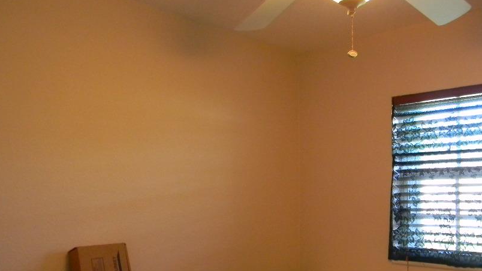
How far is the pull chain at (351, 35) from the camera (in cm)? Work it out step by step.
Endpoints: (352, 11), (352, 57)
Physical size ≈ 12.7 cm
Size in the image = 57 - 11 = 46 px
Focal length ≈ 500 px
Distance from the camera = focal length · physical size / size in the image = 500 · 12.7 / 46 = 138.0 cm
